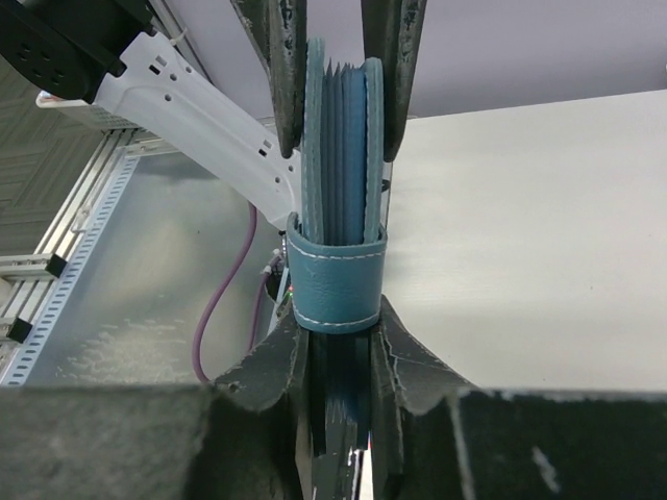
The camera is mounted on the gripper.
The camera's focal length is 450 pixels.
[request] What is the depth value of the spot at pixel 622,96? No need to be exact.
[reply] About 59 cm
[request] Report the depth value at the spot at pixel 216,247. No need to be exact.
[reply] About 64 cm
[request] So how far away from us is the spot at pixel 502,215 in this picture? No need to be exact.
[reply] About 54 cm
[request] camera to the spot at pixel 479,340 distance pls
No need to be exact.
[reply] About 46 cm
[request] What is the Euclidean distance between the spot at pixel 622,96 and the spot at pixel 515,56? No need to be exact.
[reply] About 15 cm
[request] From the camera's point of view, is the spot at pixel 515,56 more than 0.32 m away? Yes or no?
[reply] Yes
